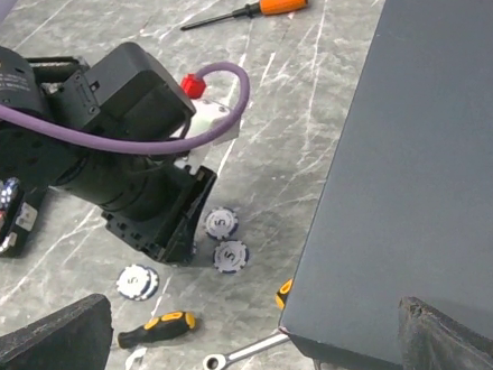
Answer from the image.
With respect to the gripper, is the small wrench located on the left or on the right?
Answer: Left.
